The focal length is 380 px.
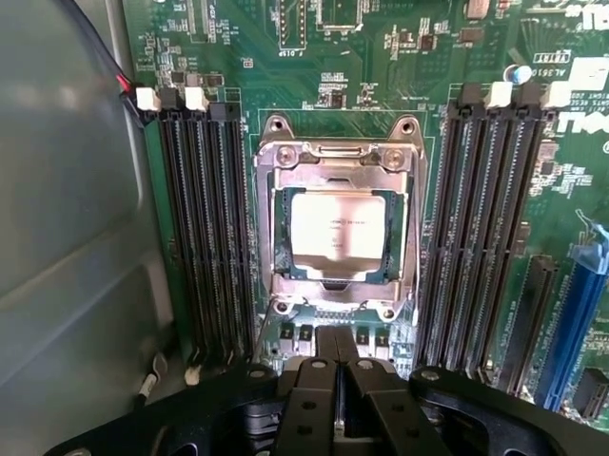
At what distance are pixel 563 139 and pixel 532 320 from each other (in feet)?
0.275

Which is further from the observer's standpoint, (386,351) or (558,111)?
(386,351)

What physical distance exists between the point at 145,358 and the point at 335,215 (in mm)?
126

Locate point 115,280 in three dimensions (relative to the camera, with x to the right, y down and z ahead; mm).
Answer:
(-83, 21, 165)

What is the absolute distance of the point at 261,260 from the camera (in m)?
0.190

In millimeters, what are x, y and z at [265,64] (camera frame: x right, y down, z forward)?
(-16, -70, 155)

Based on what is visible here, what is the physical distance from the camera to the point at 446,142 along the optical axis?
0.513ft

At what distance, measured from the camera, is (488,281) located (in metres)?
0.178

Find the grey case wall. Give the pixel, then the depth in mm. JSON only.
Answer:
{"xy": [67, 237], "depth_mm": 133}

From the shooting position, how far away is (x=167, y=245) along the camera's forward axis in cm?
19.5

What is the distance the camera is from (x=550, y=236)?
0.556 feet

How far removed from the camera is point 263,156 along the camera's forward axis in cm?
16.7

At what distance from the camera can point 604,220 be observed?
6.45 inches

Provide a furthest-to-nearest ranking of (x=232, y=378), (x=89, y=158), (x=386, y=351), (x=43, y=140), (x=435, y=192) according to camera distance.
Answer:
1. (x=386, y=351)
2. (x=435, y=192)
3. (x=89, y=158)
4. (x=43, y=140)
5. (x=232, y=378)

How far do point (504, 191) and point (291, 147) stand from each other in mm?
94

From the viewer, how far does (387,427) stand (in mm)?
75

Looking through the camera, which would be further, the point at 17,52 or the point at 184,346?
the point at 184,346

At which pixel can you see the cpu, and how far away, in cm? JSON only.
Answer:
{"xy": [338, 231], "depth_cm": 17.3}

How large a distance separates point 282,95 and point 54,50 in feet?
0.269

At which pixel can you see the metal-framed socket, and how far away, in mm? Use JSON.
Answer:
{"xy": [335, 152], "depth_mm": 161}
